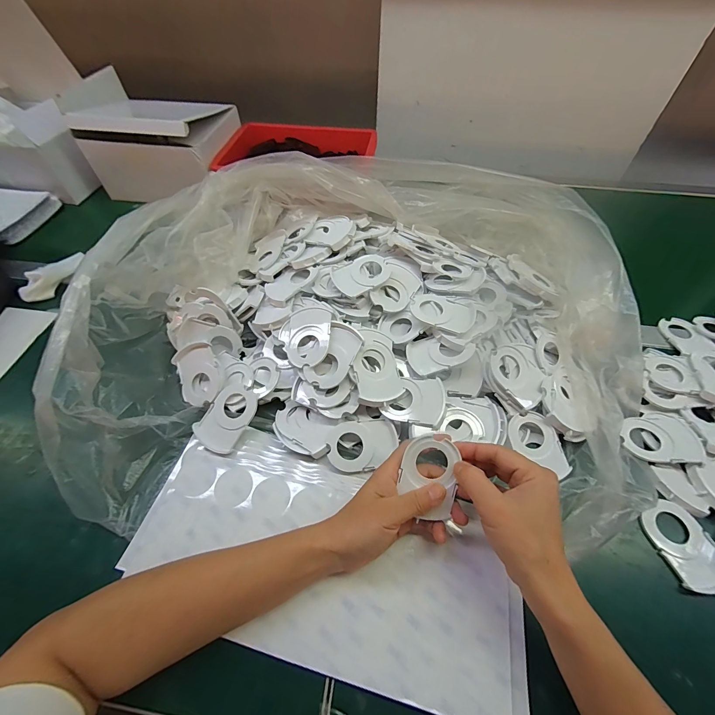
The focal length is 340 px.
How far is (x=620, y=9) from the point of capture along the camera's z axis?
76.8 cm

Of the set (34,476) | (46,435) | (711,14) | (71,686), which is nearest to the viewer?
(71,686)

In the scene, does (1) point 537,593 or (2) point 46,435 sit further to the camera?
(2) point 46,435

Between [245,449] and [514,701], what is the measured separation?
32.4 centimetres

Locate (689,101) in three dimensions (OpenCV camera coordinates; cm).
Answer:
(126.3, -97.4, 127.7)

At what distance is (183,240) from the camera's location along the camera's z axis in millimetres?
441

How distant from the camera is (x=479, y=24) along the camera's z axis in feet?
2.729

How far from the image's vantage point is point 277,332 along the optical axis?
0.436 meters

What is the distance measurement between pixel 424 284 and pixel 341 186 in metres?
0.184

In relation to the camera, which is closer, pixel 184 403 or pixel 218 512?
pixel 218 512

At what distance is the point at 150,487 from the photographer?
1.204 feet

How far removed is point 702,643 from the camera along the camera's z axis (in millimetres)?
294

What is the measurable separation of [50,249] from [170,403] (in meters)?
0.546

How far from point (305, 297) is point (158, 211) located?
0.216 metres

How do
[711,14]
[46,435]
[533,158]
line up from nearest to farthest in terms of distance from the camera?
[46,435]
[711,14]
[533,158]

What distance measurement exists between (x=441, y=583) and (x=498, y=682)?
7.4cm

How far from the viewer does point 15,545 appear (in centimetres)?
33.6

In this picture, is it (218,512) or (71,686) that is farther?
(218,512)

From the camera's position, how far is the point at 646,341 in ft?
1.615

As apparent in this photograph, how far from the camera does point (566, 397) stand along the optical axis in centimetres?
39.6

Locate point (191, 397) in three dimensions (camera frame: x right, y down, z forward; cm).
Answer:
(-21.0, 5.0, 42.5)

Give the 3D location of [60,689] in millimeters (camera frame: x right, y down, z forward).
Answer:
(-200, 223, 226)

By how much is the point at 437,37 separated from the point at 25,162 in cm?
98.1
